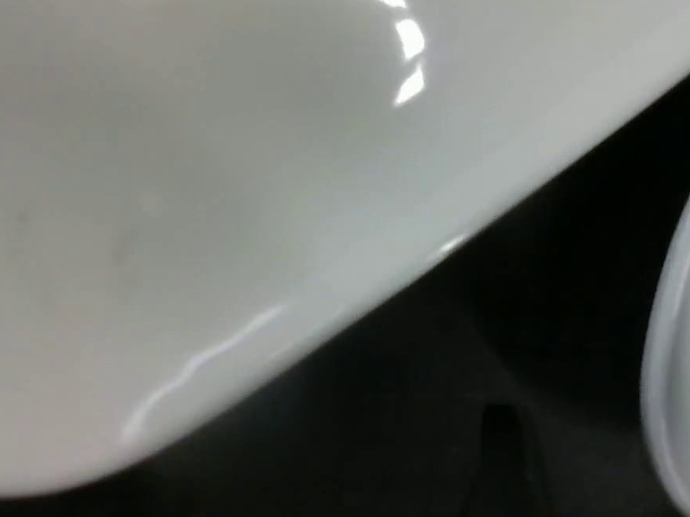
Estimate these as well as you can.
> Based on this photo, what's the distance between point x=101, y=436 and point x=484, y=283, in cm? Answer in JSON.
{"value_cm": 8.3}
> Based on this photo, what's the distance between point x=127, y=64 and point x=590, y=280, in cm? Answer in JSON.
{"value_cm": 10.8}
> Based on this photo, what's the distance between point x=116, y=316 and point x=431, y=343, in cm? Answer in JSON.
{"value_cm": 6.7}
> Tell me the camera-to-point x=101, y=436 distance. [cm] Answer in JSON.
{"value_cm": 12.2}
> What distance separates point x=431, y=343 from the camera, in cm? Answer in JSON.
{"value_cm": 16.1}
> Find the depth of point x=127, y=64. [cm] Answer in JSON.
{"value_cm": 13.3}
